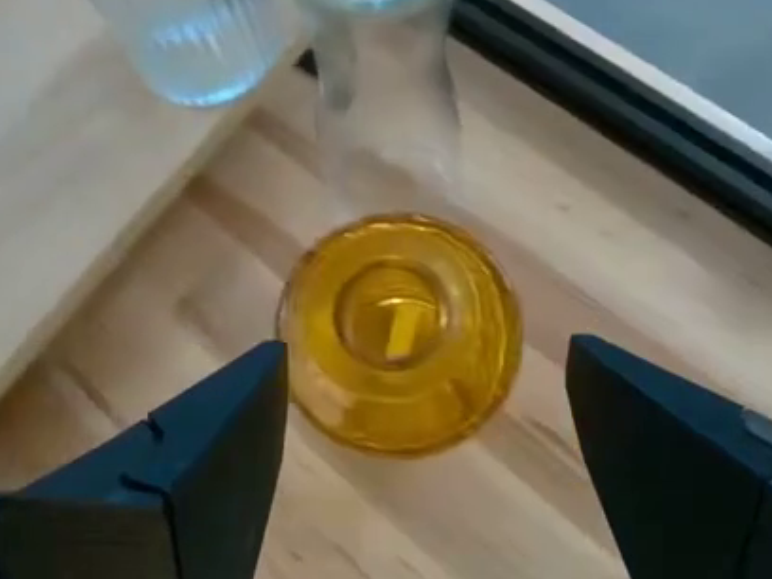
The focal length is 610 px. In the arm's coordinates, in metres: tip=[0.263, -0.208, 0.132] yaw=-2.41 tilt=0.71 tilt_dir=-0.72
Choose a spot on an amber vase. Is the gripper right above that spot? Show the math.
Amber vase: pixel (400, 330)
Where the gripper would land: (433, 398)
Gap right in the picture ≈ -0.008 m
Gap up in the picture ≈ 0.015 m
Picture right, in the arm's axes = (cos(yaw), sin(yaw)) = (cos(-2.41), sin(-2.41)) = (-0.744, -0.668)
Picture up, in the arm's axes = (-sin(yaw), cos(yaw)) = (0.668, -0.744)
Move = gap right * picture right + gap up * picture up = -0.008 * (-0.744, -0.668) + 0.015 * (0.668, -0.744) = (0.016, -0.006) m
Target = tip + move = (0.263, -0.208) + (0.016, -0.006) = (0.279, -0.214) m
Distance to move = sqrt(0.016^2 + (-0.006)^2) = 0.017 m
Lined up (within 0.02 m)? 0.017 < 0.02, so yes
